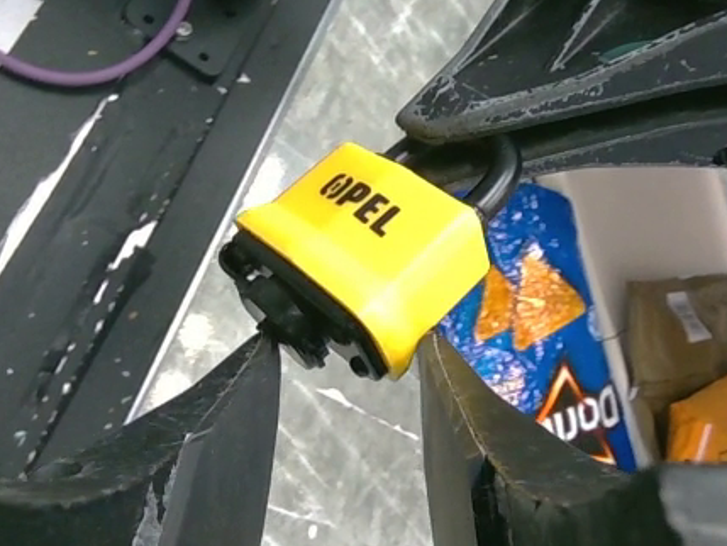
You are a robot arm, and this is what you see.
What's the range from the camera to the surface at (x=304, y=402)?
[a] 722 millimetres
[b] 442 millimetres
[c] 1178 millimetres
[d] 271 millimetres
b

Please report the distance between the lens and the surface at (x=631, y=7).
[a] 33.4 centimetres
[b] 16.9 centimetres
b

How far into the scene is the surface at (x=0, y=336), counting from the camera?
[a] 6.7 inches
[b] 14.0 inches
b

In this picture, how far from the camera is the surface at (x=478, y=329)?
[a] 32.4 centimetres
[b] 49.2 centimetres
b

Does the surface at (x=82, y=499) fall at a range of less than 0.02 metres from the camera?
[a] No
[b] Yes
a

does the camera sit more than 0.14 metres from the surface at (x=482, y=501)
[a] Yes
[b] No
b

